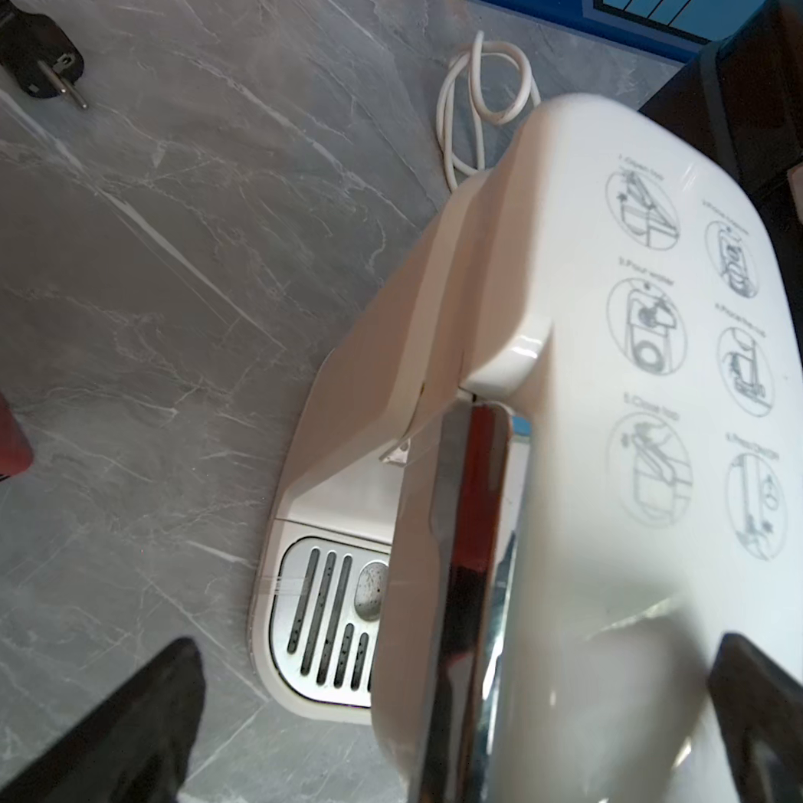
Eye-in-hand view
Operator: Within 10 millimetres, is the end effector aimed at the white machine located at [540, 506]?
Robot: no
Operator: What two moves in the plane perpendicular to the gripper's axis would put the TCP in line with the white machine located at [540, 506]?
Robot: 15 millimetres right, 23 millimetres up
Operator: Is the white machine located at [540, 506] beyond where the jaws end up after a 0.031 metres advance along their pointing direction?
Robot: no
